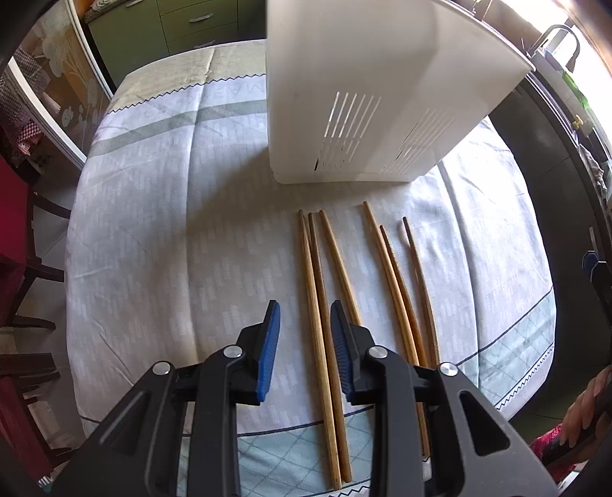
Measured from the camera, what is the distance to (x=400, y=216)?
18.9 cm

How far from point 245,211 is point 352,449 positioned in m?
0.212

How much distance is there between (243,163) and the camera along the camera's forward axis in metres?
0.185

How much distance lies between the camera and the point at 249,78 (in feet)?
0.708

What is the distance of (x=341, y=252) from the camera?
6.91 inches

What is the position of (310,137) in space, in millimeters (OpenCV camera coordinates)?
(4, -67, 127)

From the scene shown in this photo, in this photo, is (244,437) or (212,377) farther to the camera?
(244,437)

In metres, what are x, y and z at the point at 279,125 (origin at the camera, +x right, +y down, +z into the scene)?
(-0.013, -0.068, 0.115)

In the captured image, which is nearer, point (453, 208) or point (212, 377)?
point (212, 377)

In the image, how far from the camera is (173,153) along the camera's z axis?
18.1 centimetres

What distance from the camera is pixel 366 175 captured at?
0.181m

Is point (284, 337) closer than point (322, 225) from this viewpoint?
Yes

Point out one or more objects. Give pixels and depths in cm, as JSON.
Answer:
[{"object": "white holder", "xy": [375, 108], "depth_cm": 10.3}, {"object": "tablecloth", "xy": [183, 214], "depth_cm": 16.8}]

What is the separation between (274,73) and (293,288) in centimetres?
13.4

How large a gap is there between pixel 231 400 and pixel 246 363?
0.017 m

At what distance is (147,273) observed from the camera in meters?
0.153

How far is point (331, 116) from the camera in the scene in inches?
4.31

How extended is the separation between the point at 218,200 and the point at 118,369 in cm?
16.8
